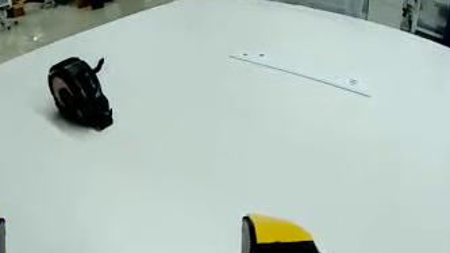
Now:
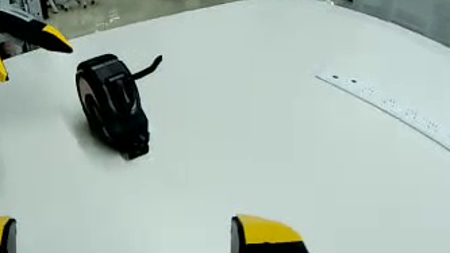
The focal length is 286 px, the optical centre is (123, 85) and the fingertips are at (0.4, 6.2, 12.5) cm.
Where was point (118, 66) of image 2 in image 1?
[82, 64]
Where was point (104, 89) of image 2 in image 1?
[76, 82]
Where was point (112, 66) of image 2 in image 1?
[78, 65]
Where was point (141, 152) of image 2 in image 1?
[108, 123]
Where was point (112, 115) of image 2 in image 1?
[84, 100]
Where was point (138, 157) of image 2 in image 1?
[106, 128]
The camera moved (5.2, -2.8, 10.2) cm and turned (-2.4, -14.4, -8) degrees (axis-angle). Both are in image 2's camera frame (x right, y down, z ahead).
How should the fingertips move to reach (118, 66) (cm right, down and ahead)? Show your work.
Same point in image 1: (82, 64)
Lens distortion: small
Without the rotation = (82, 64) rotated by (2.4, 14.4, 8) degrees = (158, 51)
Shift in x = 158 − 118 = 40 px
Pixels from centre = 158 − 123 = 35 px
Depth = (focal length × move right − pixels from centre × move ahead) / shift = (286 × 5.2 − 35 × 10.2) / 40 = (1487.2 − 357) / 40 = 1130.2 / 40 = 28.3 cm
Right of the camera = (x − centre x) × depth / focal length = (118 − 123) × 28.3 / 286 = -0.5 cm
Down from the camera = (y − centre y) × depth / focal length = (66 − 85) × 28.3 / 286 = -1.9 cm
From the fingertips = (right, down, depth) − fingertips = (-0.5, -1.9, 28.3) − (0.4, 6.2, 12.5) = (-0.9, -8.1, 15.8) cm
Would the fingertips close on that exact spot? no
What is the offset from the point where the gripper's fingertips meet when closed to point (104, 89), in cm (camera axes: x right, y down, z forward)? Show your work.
Same point in image 1: (76, 82)
Lens distortion: small
Without the rotation = (76, 82) rotated by (2.4, 14.4, 8) degrees = (150, 69)
Shift in x = 150 − 104 = 46 px
Pixels from centre = 150 − 123 = 27 px
Depth = (focal length × move right − pixels from centre × move ahead) / shift = (286 × 5.2 − 27 × 10.2) / 46 = (1487.2 − 275.4) / 46 = 1211.8 / 46 = 26.3 cm
Right of the camera = (x − centre x) × depth / focal length = (104 − 123) × 26.3 / 286 = -1.7 cm
Down from the camera = (y − centre y) × depth / focal length = (89 − 85) × 26.3 / 286 = 0.4 cm
From the fingertips = (right, down, depth) − fingertips = (-1.7, 0.4, 26.3) − (0.4, 6.2, 12.5) = (-2.1, -5.8, 13.8) cm
Would the fingertips close on that exact spot? no
